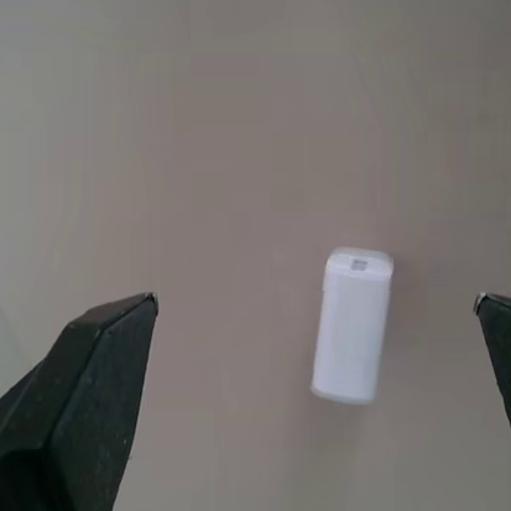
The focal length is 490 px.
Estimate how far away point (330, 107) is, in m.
0.179
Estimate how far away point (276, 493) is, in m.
0.218
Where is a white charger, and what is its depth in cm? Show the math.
Location: (354, 326)
Opposite edges: (320, 321), (385, 330)
Size in pixels = √((385 − 320)² + (330 − 321)²) = 66 px
True size ≈ 2.1 cm
Depth = focal length × true size / size in pixels = 490 × 2.1 / 66 = 15.6 cm
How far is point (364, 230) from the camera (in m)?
0.186
